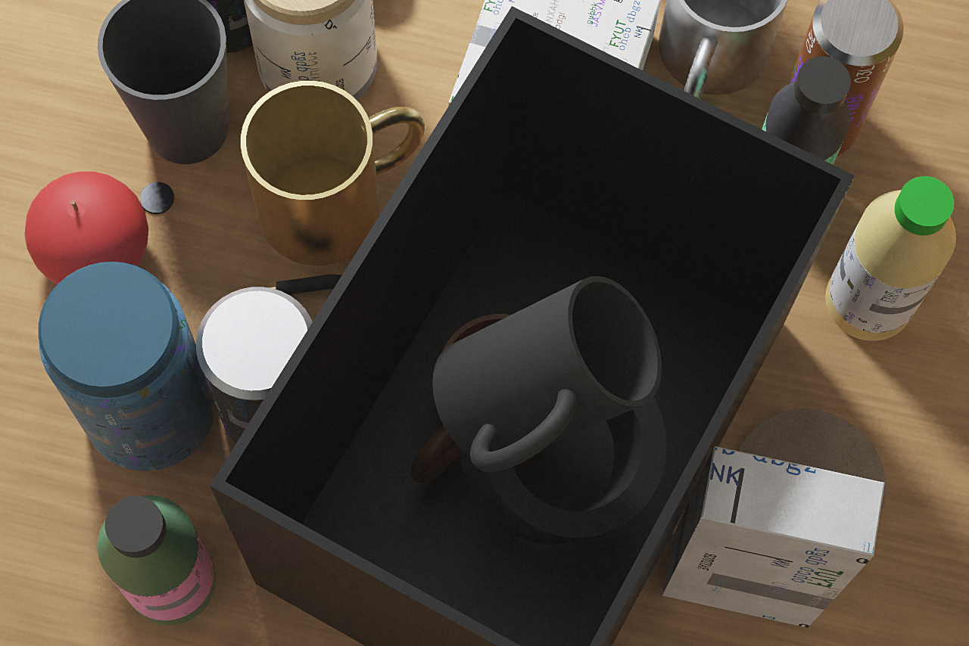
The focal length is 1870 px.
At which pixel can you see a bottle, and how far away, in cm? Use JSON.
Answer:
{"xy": [892, 259], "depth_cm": 105.6}

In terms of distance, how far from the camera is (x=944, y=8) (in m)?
1.242

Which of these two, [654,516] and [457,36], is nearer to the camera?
[654,516]

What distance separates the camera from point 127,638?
1.090 metres

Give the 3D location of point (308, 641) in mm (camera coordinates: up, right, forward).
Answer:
(-186, -102, 1091)

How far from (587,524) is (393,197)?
20.6 centimetres

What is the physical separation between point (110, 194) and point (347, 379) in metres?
0.201

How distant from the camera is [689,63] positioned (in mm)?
1191

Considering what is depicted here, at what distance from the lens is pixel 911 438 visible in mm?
1139

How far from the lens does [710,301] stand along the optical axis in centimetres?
116.5

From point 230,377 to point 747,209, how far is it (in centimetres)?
30.0

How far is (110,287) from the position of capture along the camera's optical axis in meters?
1.004

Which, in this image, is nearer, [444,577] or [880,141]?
[444,577]

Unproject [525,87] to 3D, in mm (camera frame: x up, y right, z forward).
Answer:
(132, 23, 1051)

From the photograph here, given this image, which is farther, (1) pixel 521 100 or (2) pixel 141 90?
(2) pixel 141 90

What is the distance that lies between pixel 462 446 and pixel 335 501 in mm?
186

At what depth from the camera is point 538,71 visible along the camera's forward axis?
3.366ft

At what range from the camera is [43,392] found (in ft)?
3.744
